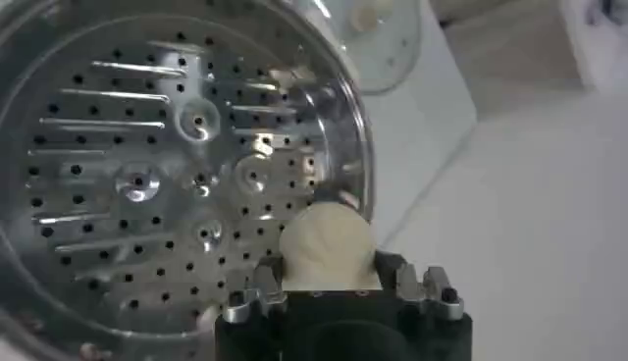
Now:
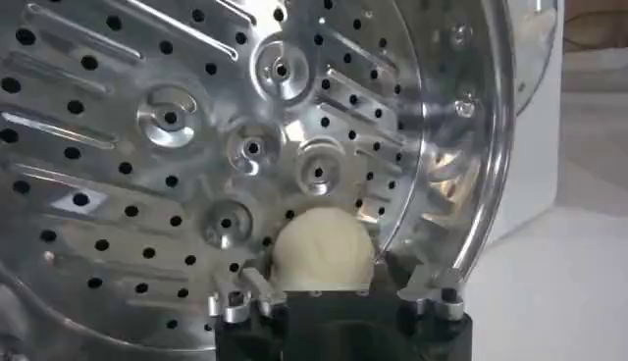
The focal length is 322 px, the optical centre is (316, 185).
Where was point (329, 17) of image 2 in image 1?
[215, 73]
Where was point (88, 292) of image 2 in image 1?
[132, 311]
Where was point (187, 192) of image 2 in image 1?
[169, 223]
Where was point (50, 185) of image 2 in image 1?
[82, 253]
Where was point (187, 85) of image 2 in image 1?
[140, 157]
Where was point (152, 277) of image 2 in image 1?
[169, 286]
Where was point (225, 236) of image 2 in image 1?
[206, 242]
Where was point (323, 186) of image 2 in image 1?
[261, 183]
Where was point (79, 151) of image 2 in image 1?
[91, 225]
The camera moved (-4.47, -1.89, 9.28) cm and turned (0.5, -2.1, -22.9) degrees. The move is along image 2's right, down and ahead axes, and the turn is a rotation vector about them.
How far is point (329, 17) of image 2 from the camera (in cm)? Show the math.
Match in image 1: (215, 73)
Lens distortion: small
Without the rotation = (215, 73) rotated by (-0.5, 2.1, 22.9) degrees = (278, 49)
Disparity in x = 278 - 329 = -51 px
Pixels from centre = 278 - 316 = -38 px
Depth = (focal length * move right - pixels from centre * move ahead) / disparity = (322 * (-4.47) - (-38) * 9.28) / (-51) = (-1439.34 - (-352.64)) / (-51) = -1086.7 / (-51) = 21.3 cm
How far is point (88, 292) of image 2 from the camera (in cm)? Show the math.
Match in image 1: (132, 311)
Lens distortion: small
Without the rotation = (132, 311) rotated by (-0.5, 2.1, 22.9) degrees = (113, 234)
Disparity in y = 234 - 292 = -58 px
Pixels from centre = 234 - 185 = 49 px
Depth = (focal length * move down - pixels from centre * move ahead) / disparity = (322 * (-1.89) - 49 * 9.28) / (-58) = (-608.58 - 454.72) / (-58) = -1063.3 / (-58) = 18.3 cm
